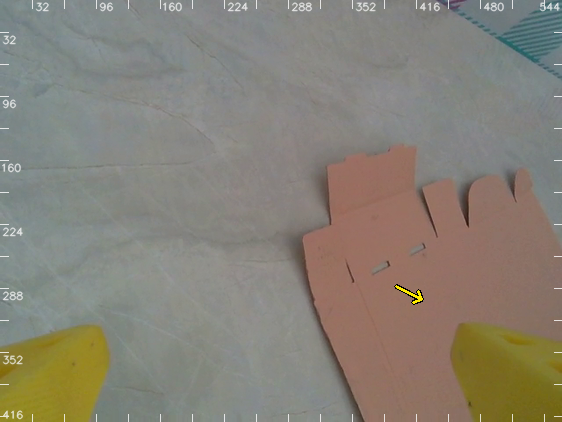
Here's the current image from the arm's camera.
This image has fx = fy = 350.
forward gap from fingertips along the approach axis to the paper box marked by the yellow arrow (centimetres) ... 14.3
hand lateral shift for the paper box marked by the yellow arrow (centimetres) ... right by 11.4
